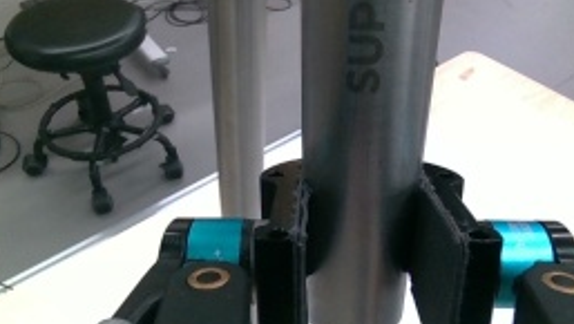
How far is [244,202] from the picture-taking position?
0.184 m

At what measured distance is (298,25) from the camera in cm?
222.7

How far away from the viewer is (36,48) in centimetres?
109.2

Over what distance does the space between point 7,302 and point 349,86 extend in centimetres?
44.9

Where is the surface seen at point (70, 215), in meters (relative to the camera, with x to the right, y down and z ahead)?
(-0.585, 0.146, 1.335)

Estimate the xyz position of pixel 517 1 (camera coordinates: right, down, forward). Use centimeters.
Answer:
(128.6, -89.8, 266.6)

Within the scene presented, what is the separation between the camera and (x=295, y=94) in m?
1.830

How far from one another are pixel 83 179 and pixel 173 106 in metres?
0.428

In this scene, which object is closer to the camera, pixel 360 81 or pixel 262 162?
pixel 360 81

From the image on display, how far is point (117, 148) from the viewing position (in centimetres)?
133.1

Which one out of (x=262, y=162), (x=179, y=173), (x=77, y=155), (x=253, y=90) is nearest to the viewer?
(x=253, y=90)

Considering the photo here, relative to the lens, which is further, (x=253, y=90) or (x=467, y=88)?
(x=467, y=88)

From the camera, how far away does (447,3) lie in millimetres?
2583

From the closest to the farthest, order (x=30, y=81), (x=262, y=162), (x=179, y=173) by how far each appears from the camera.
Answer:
(x=262, y=162)
(x=179, y=173)
(x=30, y=81)

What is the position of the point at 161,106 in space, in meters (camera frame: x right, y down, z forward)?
(-0.409, -0.182, 1.623)

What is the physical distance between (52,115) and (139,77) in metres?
0.483

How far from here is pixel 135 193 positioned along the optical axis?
1406 millimetres

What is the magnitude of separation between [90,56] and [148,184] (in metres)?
0.442

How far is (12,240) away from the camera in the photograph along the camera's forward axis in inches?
50.00

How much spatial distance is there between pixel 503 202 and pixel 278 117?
4.088 ft

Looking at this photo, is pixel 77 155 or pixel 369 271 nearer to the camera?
pixel 369 271

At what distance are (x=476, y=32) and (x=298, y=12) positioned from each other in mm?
883

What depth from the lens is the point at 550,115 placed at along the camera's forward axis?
65.9 centimetres
